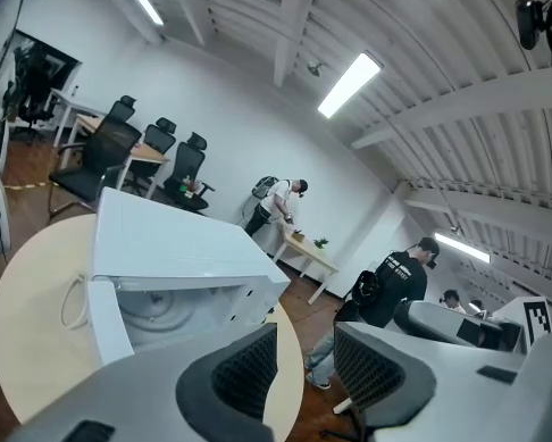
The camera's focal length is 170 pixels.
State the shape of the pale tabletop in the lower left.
round
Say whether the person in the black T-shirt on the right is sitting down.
No, the person in the black T-shirt is standing.
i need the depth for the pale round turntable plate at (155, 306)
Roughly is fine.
The distance from the camera to the pale round turntable plate at (155, 306) comes out to 15 in.
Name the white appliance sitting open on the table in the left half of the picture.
a microwave
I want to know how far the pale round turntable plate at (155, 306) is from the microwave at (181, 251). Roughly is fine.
Measured point to point, the pale round turntable plate at (155, 306) and the microwave at (181, 251) are 9 in apart.
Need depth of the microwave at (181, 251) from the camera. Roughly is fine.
The microwave at (181, 251) appears at a camera distance of 12 in.
